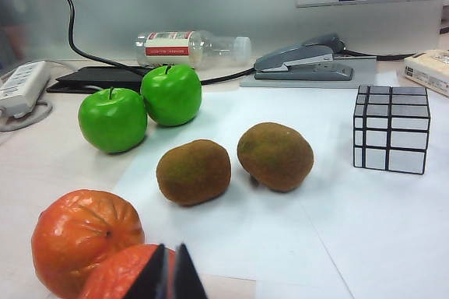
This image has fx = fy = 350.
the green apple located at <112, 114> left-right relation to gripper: left
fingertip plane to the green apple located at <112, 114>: 11 inches
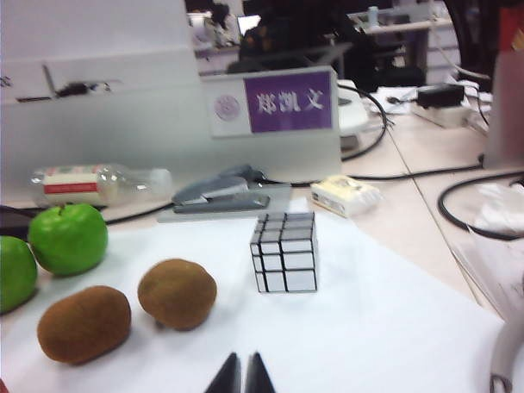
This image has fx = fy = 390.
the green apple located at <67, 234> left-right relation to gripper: left
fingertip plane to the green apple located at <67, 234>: 11 inches
